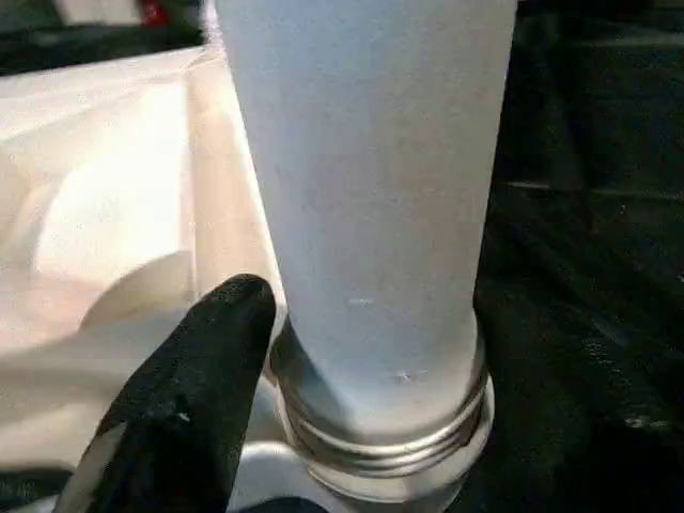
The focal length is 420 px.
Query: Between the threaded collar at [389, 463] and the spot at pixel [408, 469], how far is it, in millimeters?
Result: about 4 mm
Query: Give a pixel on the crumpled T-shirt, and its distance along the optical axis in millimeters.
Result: No crumpled T-shirt in view, so I can't say.
